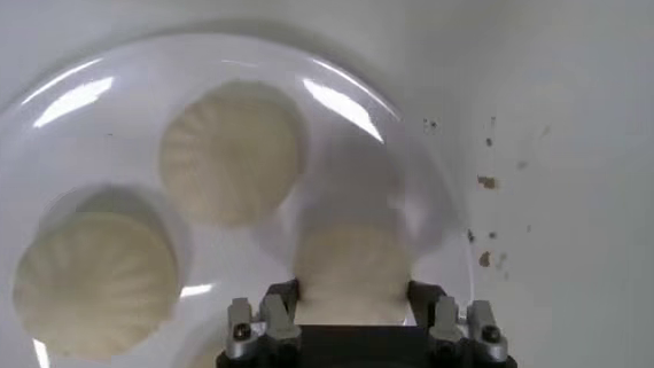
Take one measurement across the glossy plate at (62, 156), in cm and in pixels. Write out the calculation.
Actual size ~ 18.1 cm
Opposite edges: (119, 49), (220, 336)
Size in the image = sqrt((220 - 119)**2 + (336 - 49)**2) = 304 px
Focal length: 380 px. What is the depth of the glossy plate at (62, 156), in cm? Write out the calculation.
Depth = focal length * actual size / size in the image = 380 * 18.1 / 304 = 22.6 cm
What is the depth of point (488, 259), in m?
0.27
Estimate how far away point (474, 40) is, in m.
0.27
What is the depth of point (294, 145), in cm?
24.2
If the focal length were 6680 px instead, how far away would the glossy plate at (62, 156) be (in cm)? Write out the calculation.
Depth = focal length * actual size / size in the image = 6680 * 18.1 / 304 = 397.7 cm
